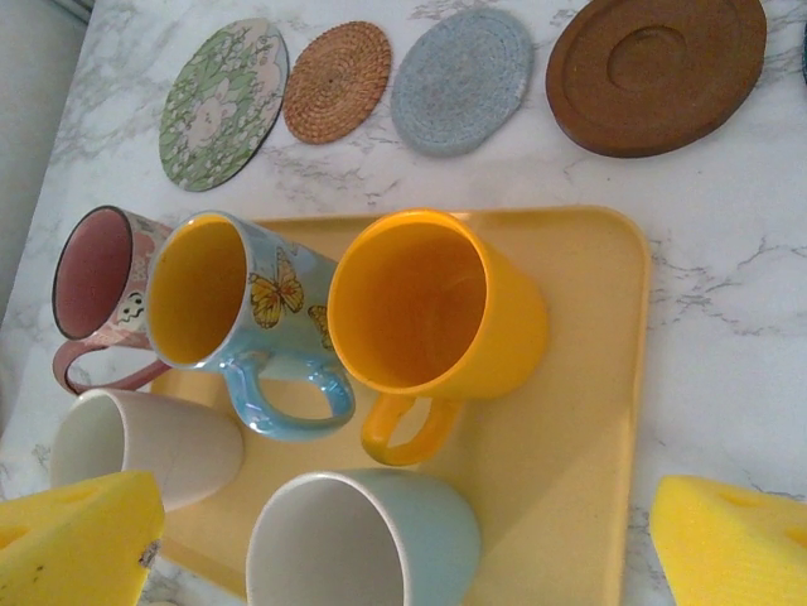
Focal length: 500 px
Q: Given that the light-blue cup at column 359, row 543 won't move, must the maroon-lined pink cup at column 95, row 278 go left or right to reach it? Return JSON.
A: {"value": "right"}
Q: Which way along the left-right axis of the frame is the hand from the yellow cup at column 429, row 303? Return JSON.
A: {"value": "left"}
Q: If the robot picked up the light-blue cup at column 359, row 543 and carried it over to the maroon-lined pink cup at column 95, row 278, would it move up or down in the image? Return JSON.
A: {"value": "up"}
